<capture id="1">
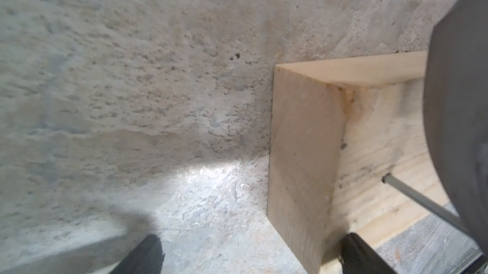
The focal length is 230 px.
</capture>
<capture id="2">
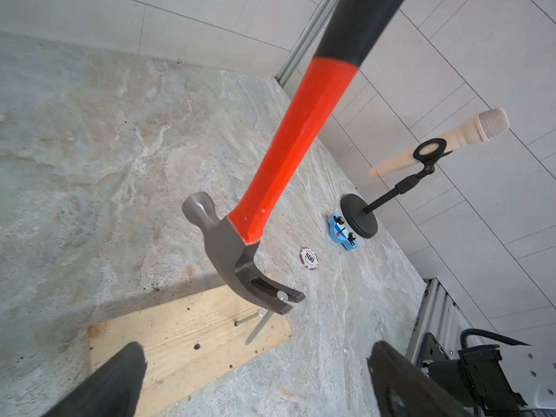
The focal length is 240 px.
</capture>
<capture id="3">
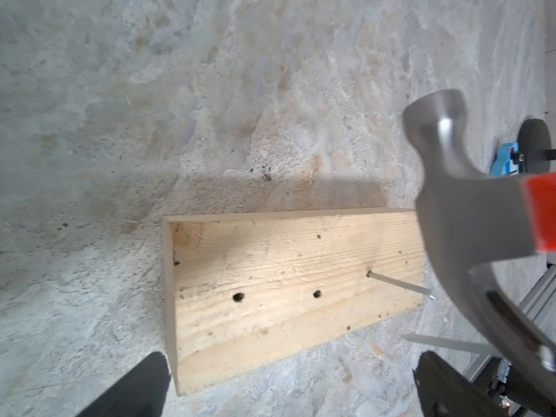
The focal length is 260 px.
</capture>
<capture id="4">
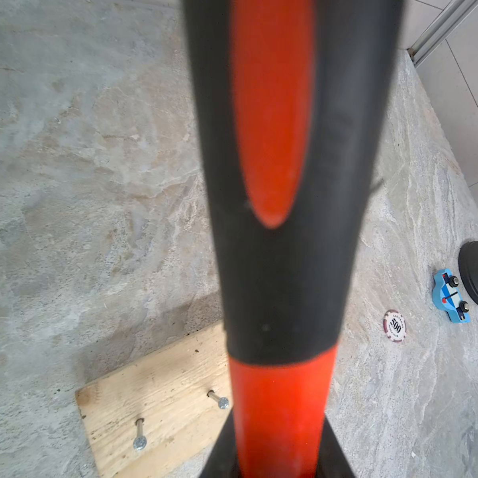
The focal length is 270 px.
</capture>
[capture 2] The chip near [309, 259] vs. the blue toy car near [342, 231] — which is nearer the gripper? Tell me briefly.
I'd say the chip.

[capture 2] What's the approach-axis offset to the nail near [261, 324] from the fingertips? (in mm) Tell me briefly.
107 mm more.

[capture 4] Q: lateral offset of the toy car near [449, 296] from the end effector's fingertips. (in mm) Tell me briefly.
Best guess: 257 mm to the right.

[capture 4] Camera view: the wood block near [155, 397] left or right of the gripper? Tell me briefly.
Left, no doubt.

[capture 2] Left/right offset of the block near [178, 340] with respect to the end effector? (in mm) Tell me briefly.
72 mm to the left, approximately.

